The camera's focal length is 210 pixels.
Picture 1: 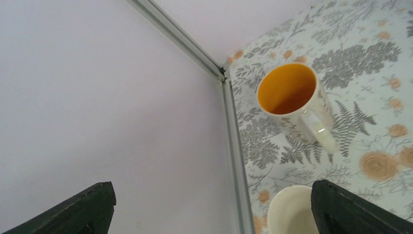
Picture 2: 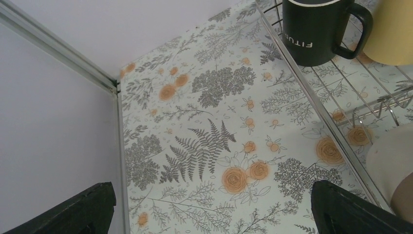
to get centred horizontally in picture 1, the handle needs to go left.
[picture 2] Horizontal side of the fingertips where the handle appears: right
